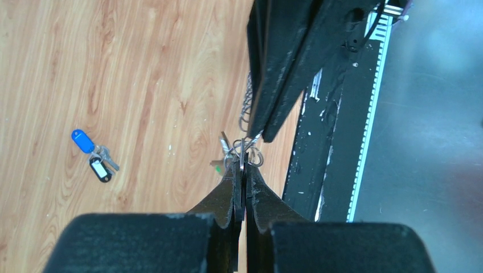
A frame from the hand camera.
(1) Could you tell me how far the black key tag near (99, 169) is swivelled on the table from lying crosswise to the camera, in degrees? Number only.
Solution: 59
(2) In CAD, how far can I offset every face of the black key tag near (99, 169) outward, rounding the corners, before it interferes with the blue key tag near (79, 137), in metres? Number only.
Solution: 0.01
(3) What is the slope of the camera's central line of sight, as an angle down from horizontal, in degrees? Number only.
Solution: 88
